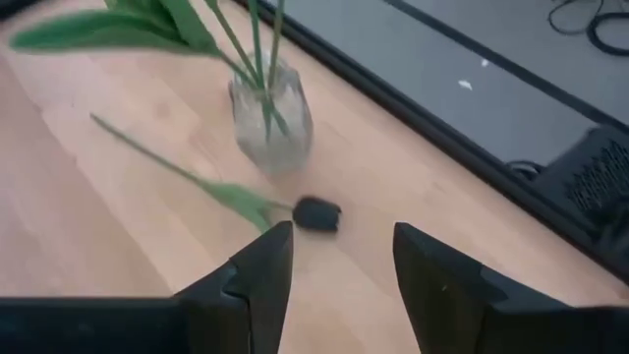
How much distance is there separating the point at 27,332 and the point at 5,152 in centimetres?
48.3

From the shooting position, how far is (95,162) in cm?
36.4

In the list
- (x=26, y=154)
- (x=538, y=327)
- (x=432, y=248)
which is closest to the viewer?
(x=538, y=327)

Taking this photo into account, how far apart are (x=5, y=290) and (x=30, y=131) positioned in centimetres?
19.2

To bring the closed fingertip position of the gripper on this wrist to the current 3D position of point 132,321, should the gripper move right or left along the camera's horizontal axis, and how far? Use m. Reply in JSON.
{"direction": "left", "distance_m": 0.031}

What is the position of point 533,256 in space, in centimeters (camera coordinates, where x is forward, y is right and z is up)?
(29.8, 20.5, -7.3)

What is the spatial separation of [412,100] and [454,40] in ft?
4.802

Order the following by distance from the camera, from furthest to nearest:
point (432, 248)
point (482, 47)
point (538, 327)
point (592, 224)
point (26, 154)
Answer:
point (482, 47)
point (26, 154)
point (592, 224)
point (432, 248)
point (538, 327)

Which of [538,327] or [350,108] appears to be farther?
[350,108]

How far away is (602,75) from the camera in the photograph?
1.437 m

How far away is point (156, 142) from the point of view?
37.2cm

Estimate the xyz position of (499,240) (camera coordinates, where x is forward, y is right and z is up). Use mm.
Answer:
(306, 178, -60)

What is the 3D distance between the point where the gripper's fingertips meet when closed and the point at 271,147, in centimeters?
18.6

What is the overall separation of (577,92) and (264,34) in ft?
5.180

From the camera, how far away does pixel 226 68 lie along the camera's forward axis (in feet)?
1.359

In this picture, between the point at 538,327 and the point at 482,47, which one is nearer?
the point at 538,327

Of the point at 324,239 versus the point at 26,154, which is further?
the point at 26,154

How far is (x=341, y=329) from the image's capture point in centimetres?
28.0

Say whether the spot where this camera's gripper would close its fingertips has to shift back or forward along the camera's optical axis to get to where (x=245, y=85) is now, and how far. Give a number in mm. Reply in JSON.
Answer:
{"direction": "forward", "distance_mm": 138}

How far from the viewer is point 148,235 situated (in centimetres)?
32.4

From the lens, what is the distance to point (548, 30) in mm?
1571

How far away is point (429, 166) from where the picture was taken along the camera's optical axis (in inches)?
13.44

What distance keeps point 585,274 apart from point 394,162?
0.201 m

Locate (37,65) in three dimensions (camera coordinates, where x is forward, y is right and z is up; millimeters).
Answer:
(435, -385, 157)

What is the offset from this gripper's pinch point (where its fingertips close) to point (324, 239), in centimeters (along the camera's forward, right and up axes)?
(20.5, -0.2, -4.1)

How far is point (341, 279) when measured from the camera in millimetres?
298

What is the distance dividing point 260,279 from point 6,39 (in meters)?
0.627
